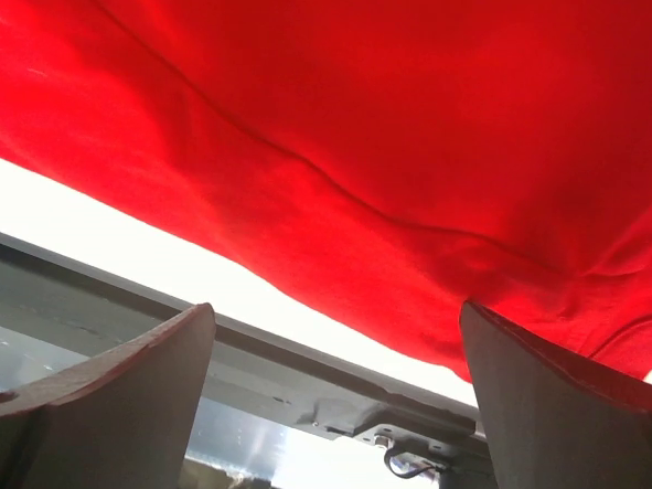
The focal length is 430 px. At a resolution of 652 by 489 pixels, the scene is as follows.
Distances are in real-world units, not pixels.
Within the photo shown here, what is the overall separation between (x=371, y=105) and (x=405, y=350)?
0.116 meters

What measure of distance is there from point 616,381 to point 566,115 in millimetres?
59

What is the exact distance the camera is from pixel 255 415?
38.6cm

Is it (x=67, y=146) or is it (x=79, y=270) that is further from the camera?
(x=79, y=270)

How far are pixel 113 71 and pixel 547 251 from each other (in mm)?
138

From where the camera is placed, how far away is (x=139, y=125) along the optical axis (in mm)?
132

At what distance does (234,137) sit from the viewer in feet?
0.424

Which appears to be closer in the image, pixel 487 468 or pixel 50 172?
pixel 50 172

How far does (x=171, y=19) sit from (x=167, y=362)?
0.085 m

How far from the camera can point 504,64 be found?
0.308 ft

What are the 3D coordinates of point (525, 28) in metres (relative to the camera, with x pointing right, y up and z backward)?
(0.041, 0.044, -0.088)

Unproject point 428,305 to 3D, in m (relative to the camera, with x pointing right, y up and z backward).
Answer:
(0.039, -0.023, -0.163)

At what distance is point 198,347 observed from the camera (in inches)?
5.13

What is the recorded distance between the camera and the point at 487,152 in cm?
11.1

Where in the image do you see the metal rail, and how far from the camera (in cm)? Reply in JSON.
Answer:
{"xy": [310, 376], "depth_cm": 28.2}

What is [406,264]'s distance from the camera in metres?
0.147

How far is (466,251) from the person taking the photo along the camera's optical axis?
0.138 meters

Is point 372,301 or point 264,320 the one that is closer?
point 372,301
